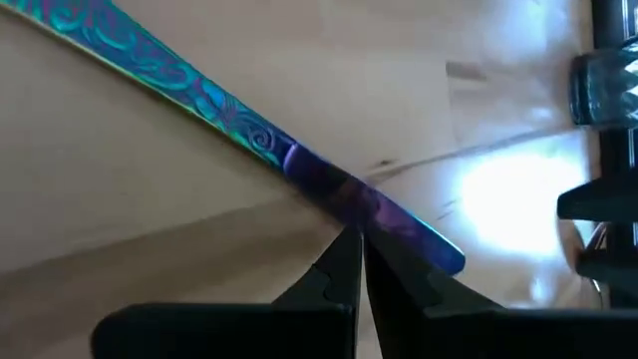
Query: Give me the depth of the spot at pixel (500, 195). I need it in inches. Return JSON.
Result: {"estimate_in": 7}
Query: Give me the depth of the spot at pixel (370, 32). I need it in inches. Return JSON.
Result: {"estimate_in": 5}
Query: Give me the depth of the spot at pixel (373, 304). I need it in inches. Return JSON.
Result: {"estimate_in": 3}
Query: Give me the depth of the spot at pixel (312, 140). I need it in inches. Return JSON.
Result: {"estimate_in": 4}
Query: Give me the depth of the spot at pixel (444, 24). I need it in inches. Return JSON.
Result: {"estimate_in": 6}
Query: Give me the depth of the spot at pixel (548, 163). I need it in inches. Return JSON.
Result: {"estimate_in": 9}
